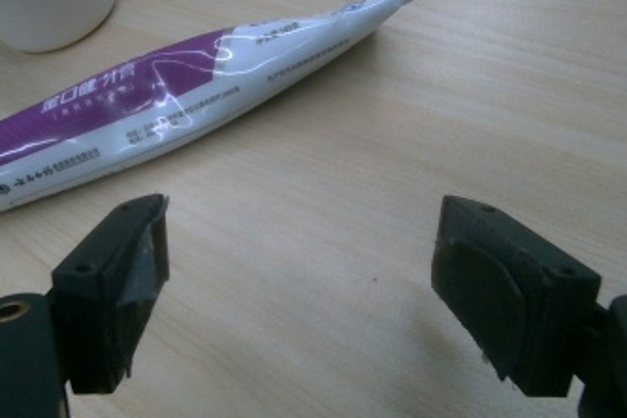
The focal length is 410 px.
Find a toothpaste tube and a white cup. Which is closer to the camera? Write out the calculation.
Toothpaste tube: at (147, 104), depth ~ 15.1 cm
White cup: at (42, 4), depth ~ 19.4 cm
Comparison: 15.1 < 19.4
Answer: toothpaste tube
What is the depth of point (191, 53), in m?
0.150
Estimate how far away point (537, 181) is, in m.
0.131
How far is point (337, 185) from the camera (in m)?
0.144
